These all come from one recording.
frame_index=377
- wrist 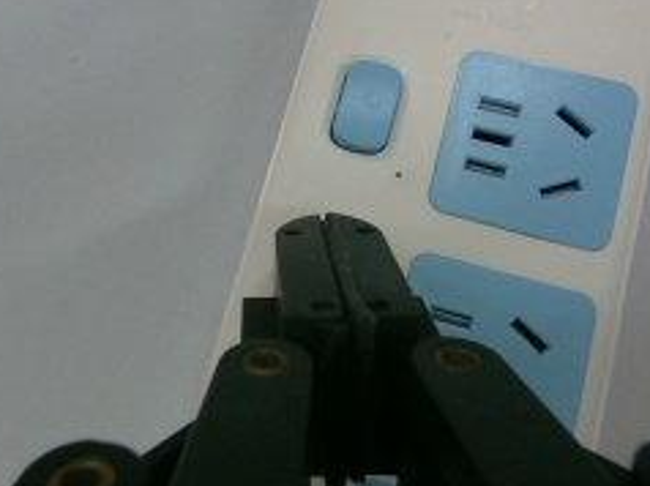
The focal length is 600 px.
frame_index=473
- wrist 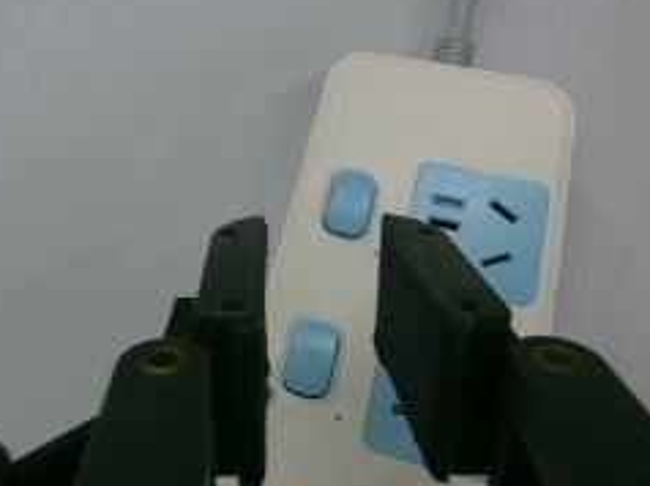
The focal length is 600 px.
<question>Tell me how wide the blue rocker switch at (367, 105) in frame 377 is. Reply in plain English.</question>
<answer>Width-wise, the blue rocker switch at (367, 105) in frame 377 comes in at 1.2 cm.</answer>
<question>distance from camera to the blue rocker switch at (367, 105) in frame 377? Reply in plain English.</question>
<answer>The image puts the blue rocker switch at (367, 105) in frame 377 at a depth of 11.7 cm.</answer>
